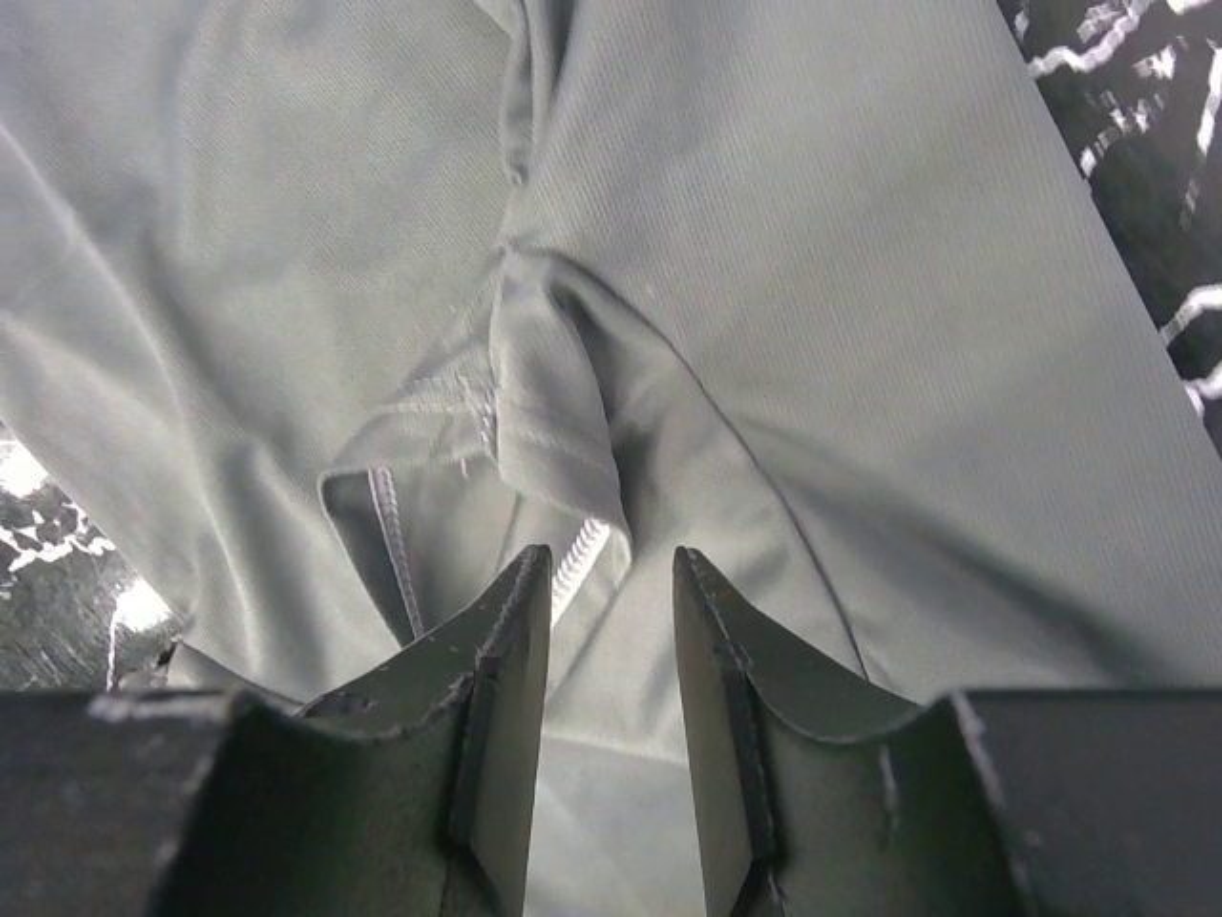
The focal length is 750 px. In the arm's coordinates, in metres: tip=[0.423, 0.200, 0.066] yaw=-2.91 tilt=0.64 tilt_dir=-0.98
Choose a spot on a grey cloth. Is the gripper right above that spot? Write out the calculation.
Grey cloth: pixel (613, 281)
Spot straight below the gripper: (665, 483)
Gap right in the image ~ -0.012 m
Gap up in the image ~ 0.052 m
Image right, in the arm's axes = (cos(yaw), sin(yaw)) = (cos(-2.91), sin(-2.91)) = (-0.973, -0.230)
Image up, in the arm's axes = (-sin(yaw), cos(yaw)) = (0.230, -0.973)
Move = gap right * image right + gap up * image up = -0.012 * (-0.973, -0.230) + 0.052 * (0.230, -0.973) = (0.024, -0.048) m
New position = tip + move = (0.423, 0.200) + (0.024, -0.048) = (0.447, 0.152) m
Length of the move = sqrt(0.024**2 + (-0.048)**2) = 0.054 m
Lined up (within 0.02 m)? 0.054 >= 0.02, so no
